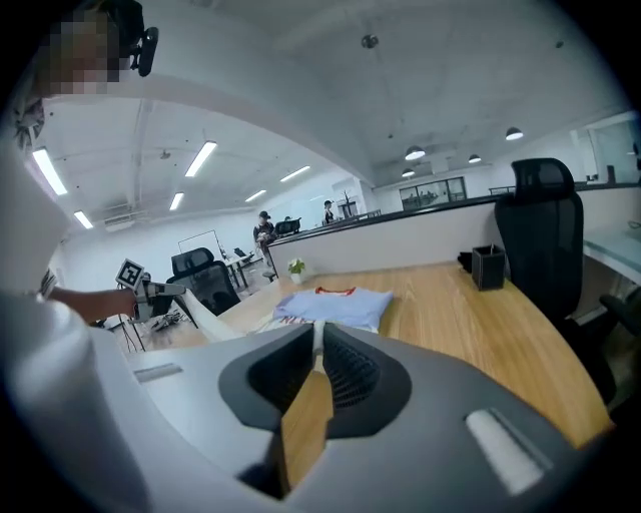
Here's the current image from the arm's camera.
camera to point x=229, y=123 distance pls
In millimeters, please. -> 2314
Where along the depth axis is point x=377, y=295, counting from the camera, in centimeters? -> 49.0
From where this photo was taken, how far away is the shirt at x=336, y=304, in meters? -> 0.512
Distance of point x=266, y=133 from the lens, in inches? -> 123.1
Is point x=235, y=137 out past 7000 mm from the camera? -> nope
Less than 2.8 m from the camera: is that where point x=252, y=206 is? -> nope
